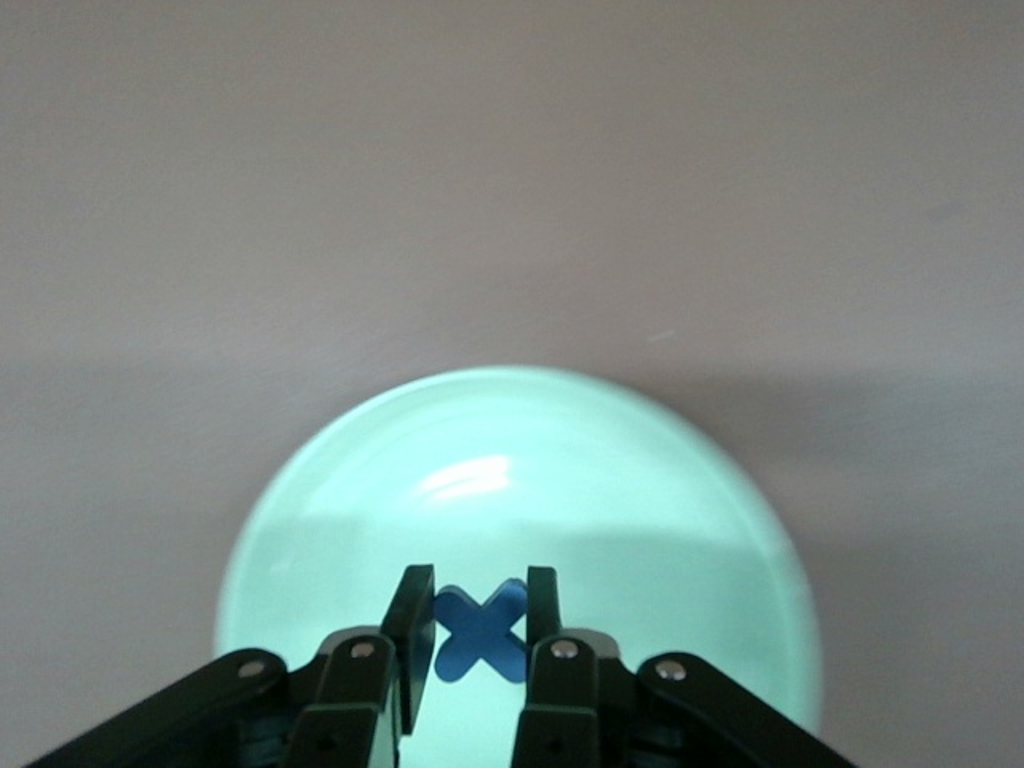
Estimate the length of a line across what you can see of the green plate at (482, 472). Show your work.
Physical size ≈ 19.4 cm
Opposite edges: (262, 500), (797, 562)
Size in the image = √((797 − 262)² + (562 − 500)²) = 539 px
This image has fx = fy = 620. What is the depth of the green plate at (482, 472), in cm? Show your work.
Distance from the camera = focal length × physical size / size in the image = 620 × 19.4 / 539 = 22.3 cm
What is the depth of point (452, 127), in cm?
24.6
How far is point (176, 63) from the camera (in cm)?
26.0
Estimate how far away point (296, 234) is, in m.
0.25
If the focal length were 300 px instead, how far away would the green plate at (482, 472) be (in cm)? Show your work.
Distance from the camera = focal length × physical size / size in the image = 300 × 19.4 / 539 = 10.8 cm
